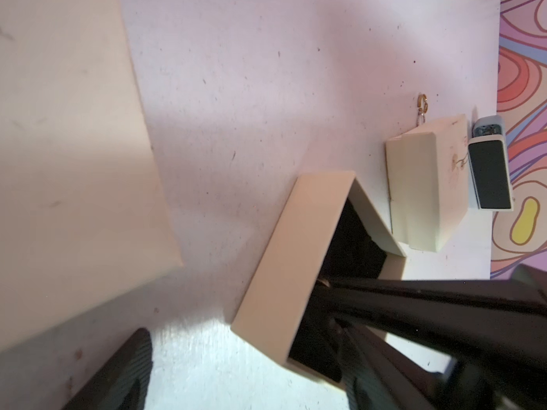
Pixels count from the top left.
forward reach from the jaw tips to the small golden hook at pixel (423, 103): 0.214 metres.
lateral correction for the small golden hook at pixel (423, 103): Right.
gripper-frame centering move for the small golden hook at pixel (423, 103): 0.181 metres right; 0.047 metres up.
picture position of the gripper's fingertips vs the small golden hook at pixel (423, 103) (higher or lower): Lower.
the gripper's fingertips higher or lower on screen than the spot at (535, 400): Higher.
